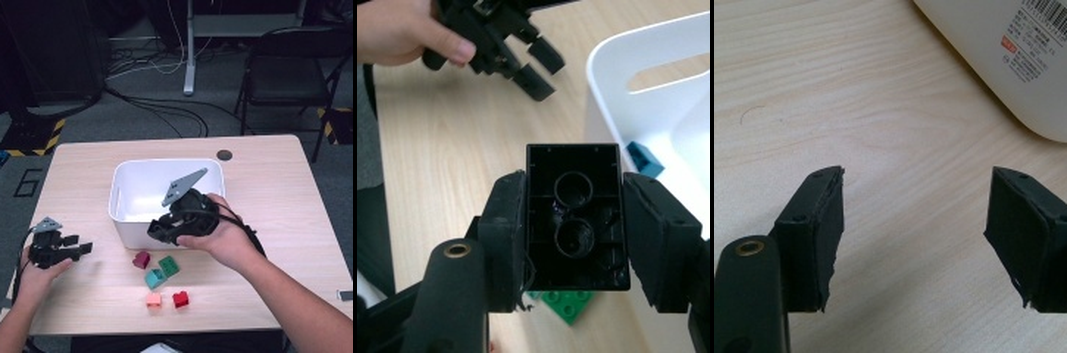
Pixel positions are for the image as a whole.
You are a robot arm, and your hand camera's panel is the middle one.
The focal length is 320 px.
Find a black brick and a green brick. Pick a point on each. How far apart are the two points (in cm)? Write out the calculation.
Black brick: at (573, 213), depth ~ 10.3 cm
Green brick: at (567, 303), depth ~ 25.2 cm
Difference in the image plane ~ 8.8 cm
Depth difference = 25.2 - 10.3 = 14.9 cm
Total distance = sqrt(difference in the image plane**2 + depth difference**2) = sqrt(8.8**2 + 14.9**2) = 17.3 cm
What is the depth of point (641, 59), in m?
0.23
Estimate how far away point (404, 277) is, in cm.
28.4
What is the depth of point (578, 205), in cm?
10.4
